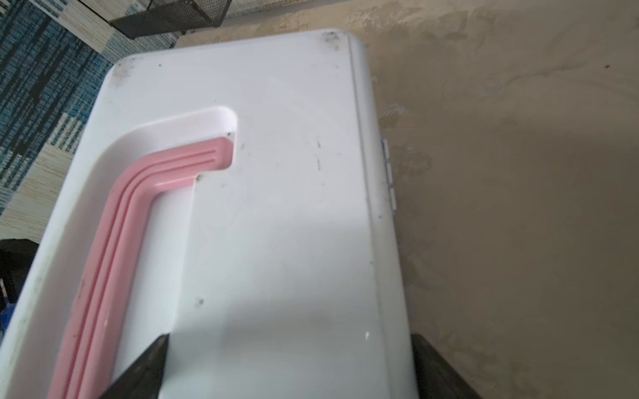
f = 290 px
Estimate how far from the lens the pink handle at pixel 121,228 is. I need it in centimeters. About 11.4 centimeters.
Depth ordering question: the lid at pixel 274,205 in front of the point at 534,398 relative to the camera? Yes.
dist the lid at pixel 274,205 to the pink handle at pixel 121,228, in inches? About 2.7 inches.
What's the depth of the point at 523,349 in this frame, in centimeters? About 17.4 centimeters.
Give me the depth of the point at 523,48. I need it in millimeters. About 235 millimeters.
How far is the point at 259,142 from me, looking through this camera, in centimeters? About 11.2 centimeters.
